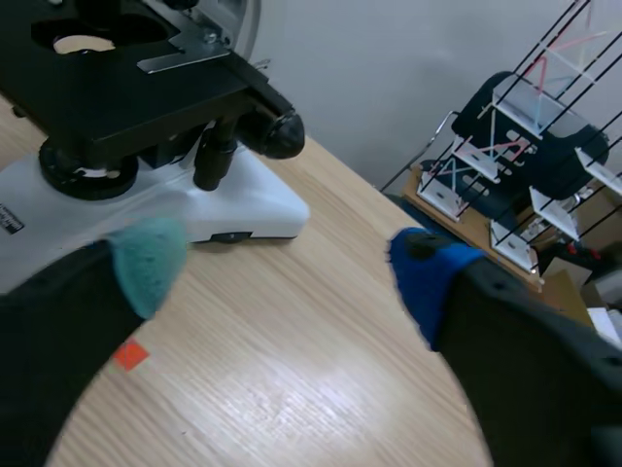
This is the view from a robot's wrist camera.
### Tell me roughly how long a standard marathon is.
About 42 kilometres

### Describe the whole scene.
A light wood-grain surface fills most of the view, with a black and white piece of lab equipment on it at the upper left. Two dark gripper fingers with coloured tips, one teal and one blue, reach in from the sides. In the background at the upper right, a structure of dark rods and white plates stands in front of a pale wall.

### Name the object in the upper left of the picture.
It is a microscope with a black stage and a white base.

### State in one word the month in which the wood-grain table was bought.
Unknown

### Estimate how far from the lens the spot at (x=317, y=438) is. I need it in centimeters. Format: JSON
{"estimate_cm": 31.5}

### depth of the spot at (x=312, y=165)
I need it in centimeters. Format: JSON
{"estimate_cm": 54.4}

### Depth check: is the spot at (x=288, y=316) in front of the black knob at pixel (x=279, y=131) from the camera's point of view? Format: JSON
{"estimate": false}

